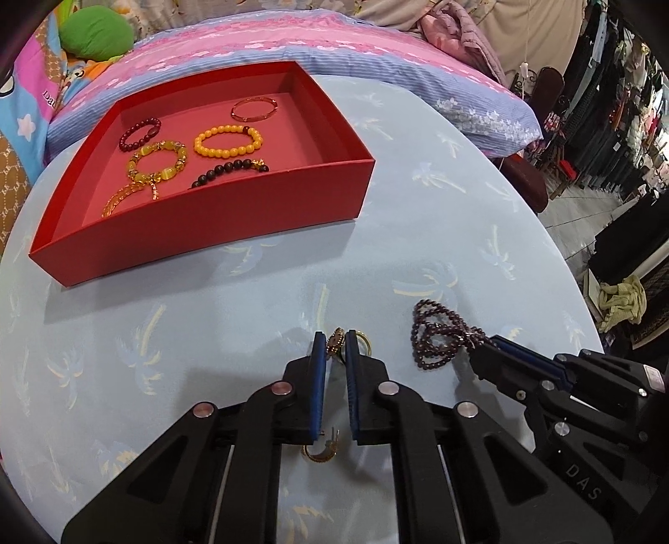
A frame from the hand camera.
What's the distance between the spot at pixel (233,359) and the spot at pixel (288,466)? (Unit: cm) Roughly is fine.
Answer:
6
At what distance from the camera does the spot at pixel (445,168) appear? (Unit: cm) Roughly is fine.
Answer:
23
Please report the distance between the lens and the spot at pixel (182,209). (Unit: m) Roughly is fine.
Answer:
0.11
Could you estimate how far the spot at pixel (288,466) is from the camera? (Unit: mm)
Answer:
100
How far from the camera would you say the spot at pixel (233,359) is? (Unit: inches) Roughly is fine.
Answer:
5
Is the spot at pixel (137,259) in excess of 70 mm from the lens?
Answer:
Yes.
